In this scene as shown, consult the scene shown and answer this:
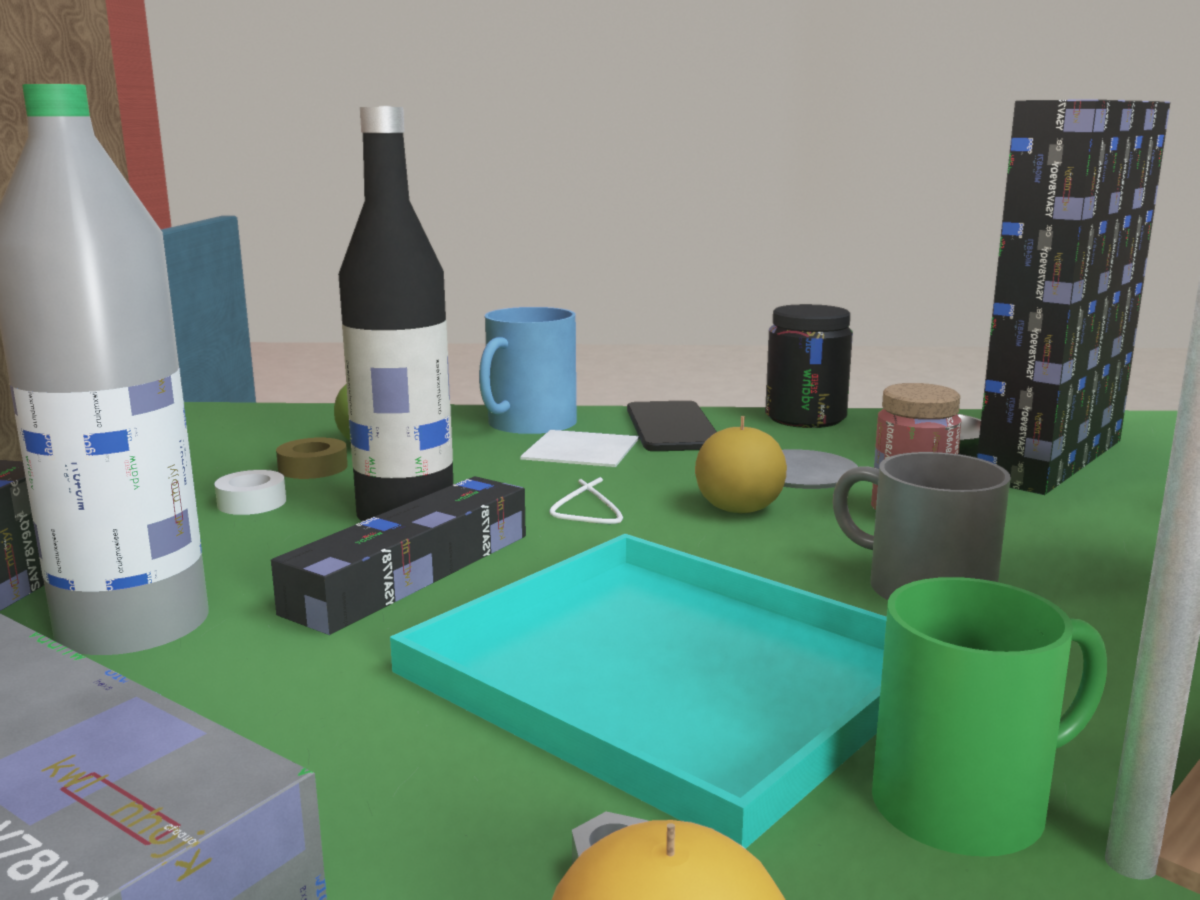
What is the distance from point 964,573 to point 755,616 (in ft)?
0.428

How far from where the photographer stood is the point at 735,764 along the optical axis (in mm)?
503

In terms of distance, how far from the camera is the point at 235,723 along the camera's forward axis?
0.544 m

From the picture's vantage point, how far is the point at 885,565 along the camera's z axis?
0.677m

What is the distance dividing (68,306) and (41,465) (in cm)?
9.2

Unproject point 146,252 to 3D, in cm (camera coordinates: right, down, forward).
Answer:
(-24.5, -10.7, 57.7)

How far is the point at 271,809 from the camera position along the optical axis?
1.275 feet

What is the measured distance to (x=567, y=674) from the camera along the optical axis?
1.918ft

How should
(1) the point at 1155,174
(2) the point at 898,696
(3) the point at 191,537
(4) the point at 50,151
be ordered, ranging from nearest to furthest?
(2) the point at 898,696, (4) the point at 50,151, (3) the point at 191,537, (1) the point at 1155,174

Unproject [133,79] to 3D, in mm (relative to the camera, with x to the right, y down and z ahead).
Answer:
(-2182, -1733, 5001)

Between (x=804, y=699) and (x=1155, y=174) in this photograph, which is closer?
(x=804, y=699)

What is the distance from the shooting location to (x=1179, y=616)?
1.302 ft

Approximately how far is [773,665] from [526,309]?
58.7 cm

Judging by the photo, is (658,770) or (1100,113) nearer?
(658,770)

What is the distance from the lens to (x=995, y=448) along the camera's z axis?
34.79 inches

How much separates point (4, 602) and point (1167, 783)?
648 mm

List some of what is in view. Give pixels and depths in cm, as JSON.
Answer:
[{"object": "box", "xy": [396, 553], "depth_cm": 67.2}]

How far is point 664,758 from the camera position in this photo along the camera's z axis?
50.8 centimetres
